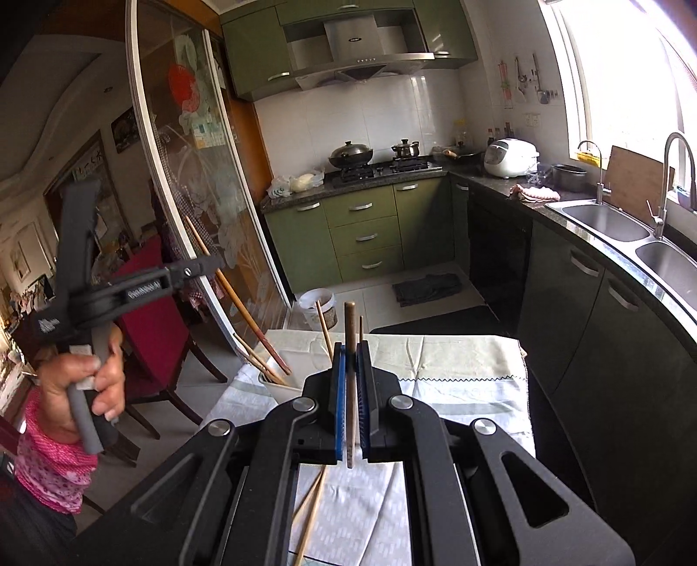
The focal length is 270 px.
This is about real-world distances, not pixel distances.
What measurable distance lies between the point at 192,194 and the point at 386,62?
4.724ft

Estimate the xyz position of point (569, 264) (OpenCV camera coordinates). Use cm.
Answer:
(74.2, -7.5, 66.1)

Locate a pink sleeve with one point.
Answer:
(46,470)

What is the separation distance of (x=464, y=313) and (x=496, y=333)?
0.891 ft

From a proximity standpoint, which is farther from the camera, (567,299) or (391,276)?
(391,276)

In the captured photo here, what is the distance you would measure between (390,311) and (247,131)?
165.2 cm

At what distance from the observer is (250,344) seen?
1236 millimetres

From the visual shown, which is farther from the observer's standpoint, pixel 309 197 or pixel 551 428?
pixel 309 197

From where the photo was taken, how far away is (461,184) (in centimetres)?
141.2

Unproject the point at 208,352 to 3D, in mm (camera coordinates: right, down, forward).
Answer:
(-1031, 490, 1783)

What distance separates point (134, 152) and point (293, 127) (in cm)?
169.3

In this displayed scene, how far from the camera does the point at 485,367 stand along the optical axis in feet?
1.434

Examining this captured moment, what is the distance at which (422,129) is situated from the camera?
1.883m

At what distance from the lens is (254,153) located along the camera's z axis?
173.0cm

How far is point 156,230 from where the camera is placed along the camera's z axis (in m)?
2.180

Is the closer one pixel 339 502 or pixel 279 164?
pixel 339 502

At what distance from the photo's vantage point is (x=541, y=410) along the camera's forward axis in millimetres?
859

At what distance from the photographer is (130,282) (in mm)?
130
